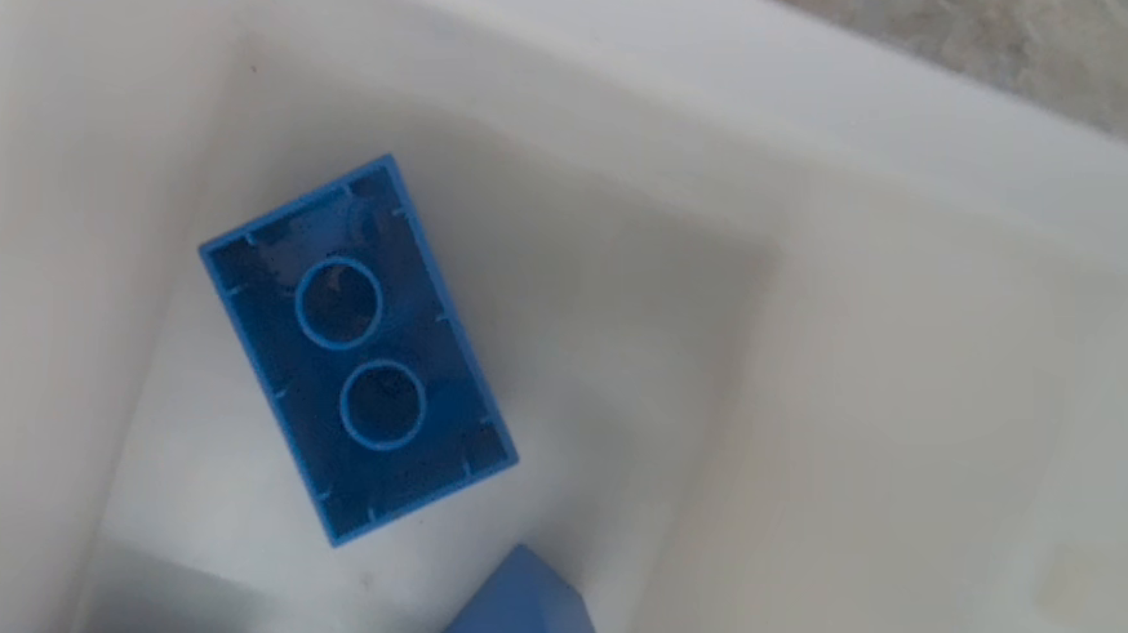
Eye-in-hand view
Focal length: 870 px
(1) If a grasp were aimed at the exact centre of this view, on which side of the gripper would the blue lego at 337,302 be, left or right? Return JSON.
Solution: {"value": "left"}
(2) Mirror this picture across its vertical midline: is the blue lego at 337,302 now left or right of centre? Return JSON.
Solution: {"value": "right"}
